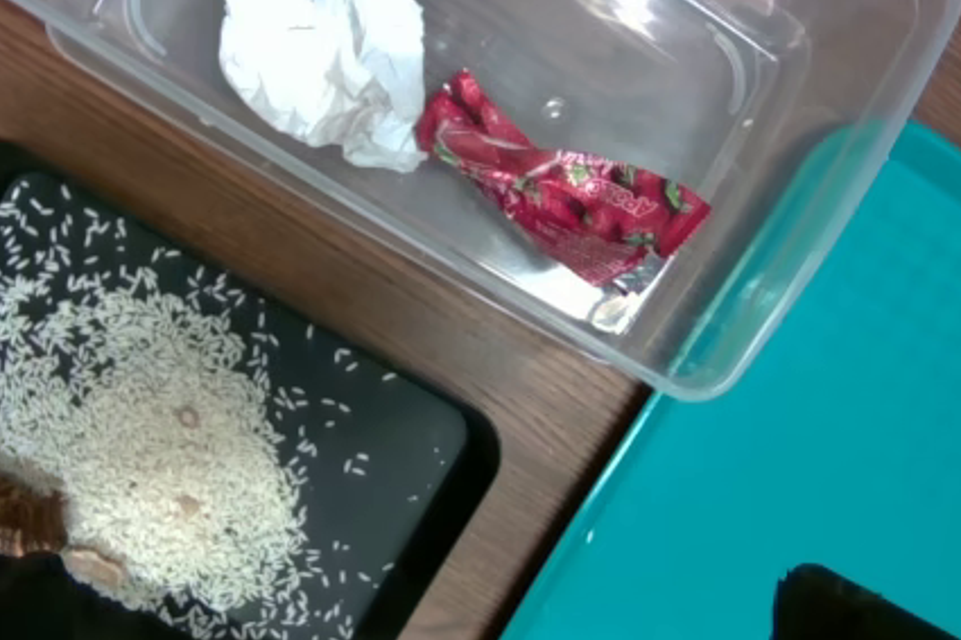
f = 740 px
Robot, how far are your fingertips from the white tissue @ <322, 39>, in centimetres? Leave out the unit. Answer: 26.5
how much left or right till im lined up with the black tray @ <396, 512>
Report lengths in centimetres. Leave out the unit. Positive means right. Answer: -1.6
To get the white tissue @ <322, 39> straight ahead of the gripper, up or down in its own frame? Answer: up
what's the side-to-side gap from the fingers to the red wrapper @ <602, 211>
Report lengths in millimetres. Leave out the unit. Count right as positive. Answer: 73
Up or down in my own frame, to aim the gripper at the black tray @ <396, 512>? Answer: down
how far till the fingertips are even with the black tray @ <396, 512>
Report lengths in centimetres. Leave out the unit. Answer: 21.9
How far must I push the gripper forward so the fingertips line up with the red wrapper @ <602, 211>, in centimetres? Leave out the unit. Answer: 22.9
